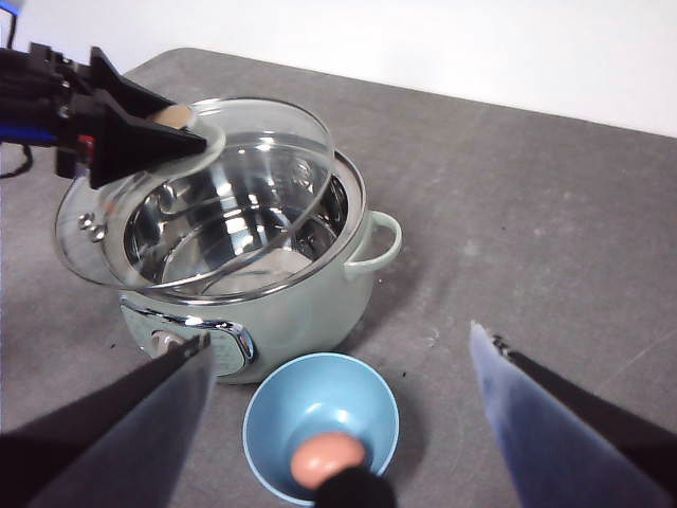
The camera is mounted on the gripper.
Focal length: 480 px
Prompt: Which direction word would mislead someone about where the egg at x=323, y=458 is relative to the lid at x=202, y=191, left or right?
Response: left

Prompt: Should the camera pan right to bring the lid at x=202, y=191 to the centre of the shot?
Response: no

